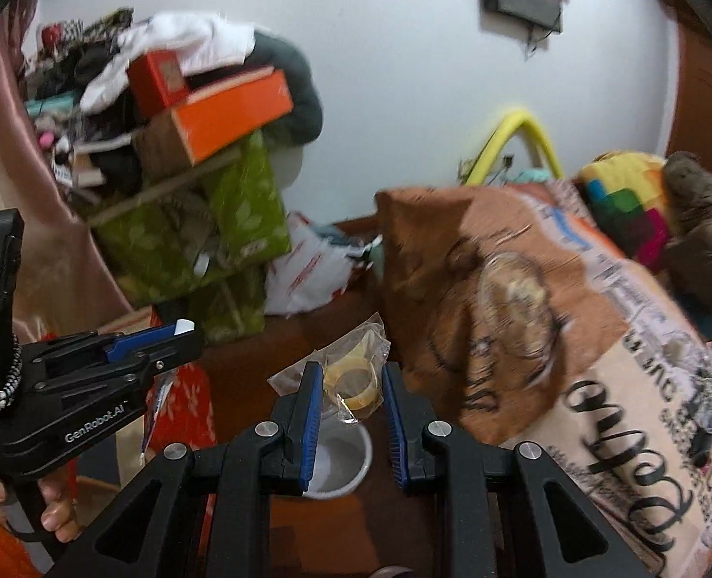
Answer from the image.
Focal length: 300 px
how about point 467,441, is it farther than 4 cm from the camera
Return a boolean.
true
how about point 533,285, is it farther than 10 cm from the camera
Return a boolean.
true
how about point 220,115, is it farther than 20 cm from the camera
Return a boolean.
true
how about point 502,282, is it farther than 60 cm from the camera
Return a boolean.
false
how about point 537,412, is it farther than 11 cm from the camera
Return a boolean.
true
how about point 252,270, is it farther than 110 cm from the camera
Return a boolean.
false
